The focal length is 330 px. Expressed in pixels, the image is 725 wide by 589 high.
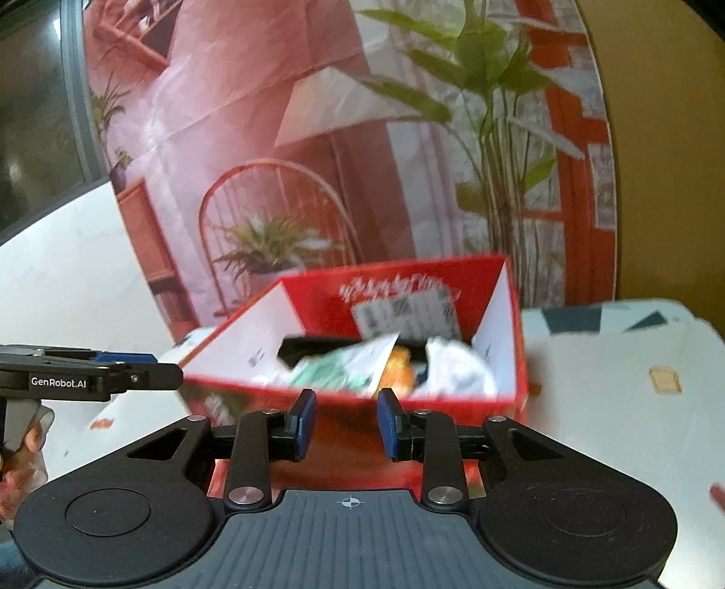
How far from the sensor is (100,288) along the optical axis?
1.008 meters

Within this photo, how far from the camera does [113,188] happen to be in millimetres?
814

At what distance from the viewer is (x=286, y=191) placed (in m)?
0.645

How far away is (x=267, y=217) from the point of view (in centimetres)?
69.1

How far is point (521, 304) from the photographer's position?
1.893 feet

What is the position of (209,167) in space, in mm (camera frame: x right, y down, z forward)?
(-311, -338, 675)

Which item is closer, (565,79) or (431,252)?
(565,79)

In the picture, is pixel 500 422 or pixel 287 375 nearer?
pixel 500 422

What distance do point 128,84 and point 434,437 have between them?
1055 millimetres

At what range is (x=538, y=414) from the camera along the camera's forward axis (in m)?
0.291

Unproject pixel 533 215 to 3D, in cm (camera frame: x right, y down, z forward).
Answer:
(31.7, -17.2, 49.6)

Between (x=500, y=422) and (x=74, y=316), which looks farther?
(x=74, y=316)

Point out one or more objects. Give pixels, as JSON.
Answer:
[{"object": "white cloth", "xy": [458, 369]}, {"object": "bagged green cable", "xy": [338, 367]}]

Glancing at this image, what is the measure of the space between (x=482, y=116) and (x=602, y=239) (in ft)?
0.969

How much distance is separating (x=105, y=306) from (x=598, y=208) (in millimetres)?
1457

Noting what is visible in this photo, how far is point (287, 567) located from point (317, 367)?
338 mm

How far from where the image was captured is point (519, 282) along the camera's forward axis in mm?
564

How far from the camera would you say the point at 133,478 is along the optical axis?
5.4 centimetres
